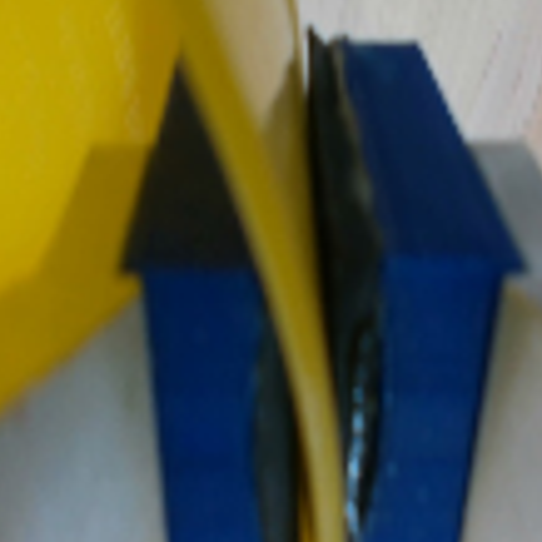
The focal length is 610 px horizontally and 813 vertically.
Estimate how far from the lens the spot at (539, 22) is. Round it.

roughly 0.30 meters

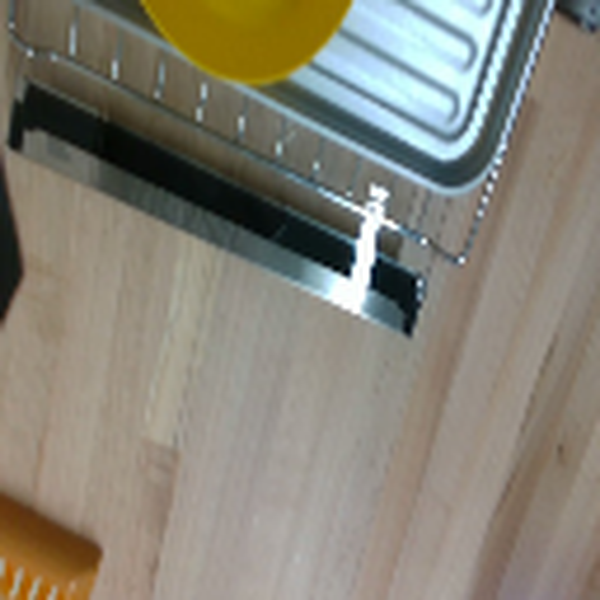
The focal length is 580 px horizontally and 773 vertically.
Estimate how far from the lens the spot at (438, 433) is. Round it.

roughly 0.48 meters

